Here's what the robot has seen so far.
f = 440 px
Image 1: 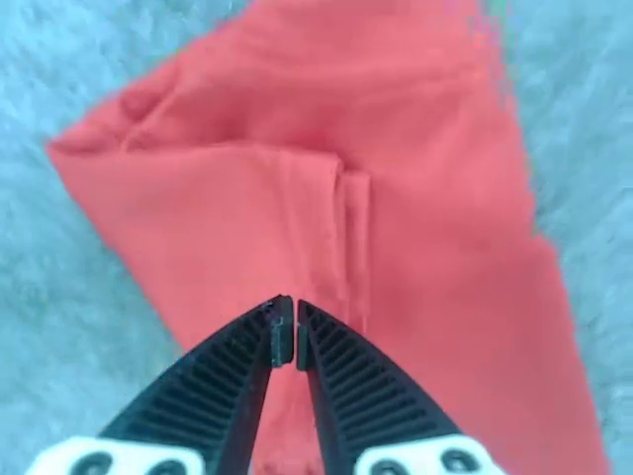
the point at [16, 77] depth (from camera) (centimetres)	13.5
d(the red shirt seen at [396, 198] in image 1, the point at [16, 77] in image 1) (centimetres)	12.2
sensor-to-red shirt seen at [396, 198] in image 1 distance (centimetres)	14.2
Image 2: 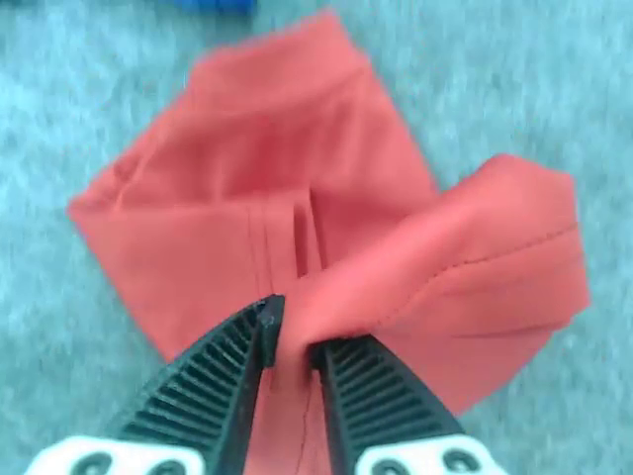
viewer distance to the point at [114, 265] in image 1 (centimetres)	15.9
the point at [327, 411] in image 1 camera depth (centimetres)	9.2
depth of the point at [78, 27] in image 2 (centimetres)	17.9
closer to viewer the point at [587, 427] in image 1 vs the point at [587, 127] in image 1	point at [587, 127] in image 1
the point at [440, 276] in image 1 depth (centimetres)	15.3
